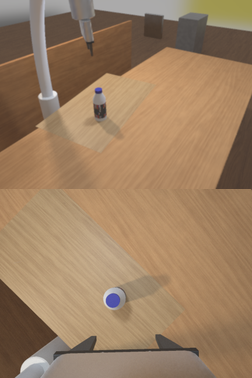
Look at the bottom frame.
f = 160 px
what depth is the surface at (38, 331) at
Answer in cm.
90.7cm.
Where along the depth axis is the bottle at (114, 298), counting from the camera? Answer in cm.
34.1cm.
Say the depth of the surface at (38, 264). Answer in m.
0.487m.
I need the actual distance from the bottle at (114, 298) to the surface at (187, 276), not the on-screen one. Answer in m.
0.256m.
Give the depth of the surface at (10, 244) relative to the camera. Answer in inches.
19.2in.
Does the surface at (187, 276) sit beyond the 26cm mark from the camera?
Yes.
